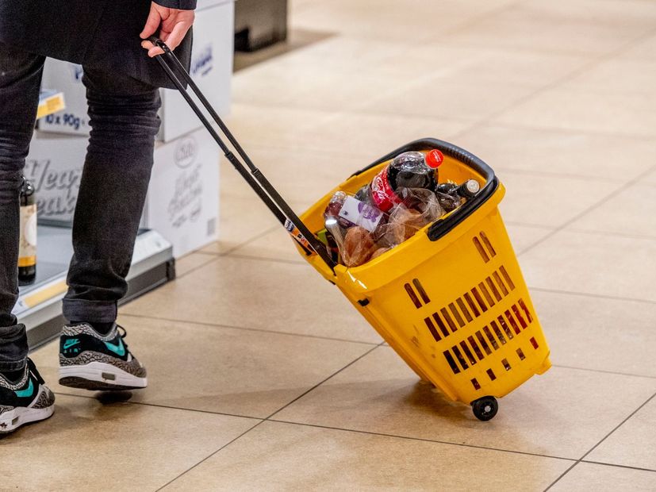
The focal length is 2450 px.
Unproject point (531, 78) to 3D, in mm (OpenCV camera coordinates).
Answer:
(1095, -901, 13149)

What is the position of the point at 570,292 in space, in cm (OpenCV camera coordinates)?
(70, 13, 710)

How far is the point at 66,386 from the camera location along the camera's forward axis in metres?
5.40

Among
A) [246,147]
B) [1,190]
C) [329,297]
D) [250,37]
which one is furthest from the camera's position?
[250,37]

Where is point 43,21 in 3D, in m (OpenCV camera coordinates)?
(-0.54, -0.43, 4.63)

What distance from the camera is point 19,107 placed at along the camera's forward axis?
15.5ft

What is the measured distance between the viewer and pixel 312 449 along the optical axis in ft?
16.6

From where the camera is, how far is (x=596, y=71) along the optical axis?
13503mm

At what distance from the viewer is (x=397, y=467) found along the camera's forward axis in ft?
16.2

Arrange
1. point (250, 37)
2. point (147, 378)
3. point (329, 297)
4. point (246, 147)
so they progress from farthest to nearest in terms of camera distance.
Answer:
point (250, 37), point (246, 147), point (329, 297), point (147, 378)

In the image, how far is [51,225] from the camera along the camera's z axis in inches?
288

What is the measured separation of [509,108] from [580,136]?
103cm

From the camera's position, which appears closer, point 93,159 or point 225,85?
point 93,159

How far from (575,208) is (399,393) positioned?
3.19m

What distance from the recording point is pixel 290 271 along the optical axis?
740 centimetres

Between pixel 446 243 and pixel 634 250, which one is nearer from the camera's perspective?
pixel 446 243

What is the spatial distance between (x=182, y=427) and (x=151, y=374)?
61 centimetres

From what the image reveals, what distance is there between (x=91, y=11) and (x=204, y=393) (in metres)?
1.23

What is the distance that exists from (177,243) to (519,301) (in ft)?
8.65

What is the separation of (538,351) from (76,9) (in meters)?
1.28

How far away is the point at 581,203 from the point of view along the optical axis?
883cm

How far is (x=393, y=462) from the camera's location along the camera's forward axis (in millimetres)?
4962

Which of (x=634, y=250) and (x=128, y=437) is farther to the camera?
(x=634, y=250)
